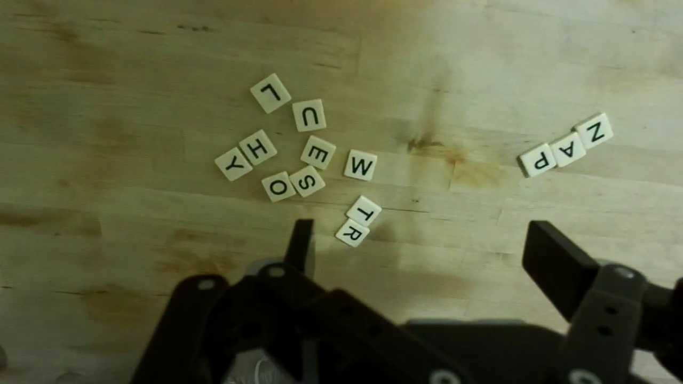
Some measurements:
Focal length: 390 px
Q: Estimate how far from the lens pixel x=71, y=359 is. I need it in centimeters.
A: 35.1 centimeters
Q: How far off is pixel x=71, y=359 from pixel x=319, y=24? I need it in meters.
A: 0.359 meters
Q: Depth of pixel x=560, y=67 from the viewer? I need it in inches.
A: 9.4 inches
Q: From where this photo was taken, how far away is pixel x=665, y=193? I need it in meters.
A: 0.276 meters
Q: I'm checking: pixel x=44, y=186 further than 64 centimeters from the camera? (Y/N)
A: N
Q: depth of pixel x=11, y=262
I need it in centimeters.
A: 30.3 centimeters
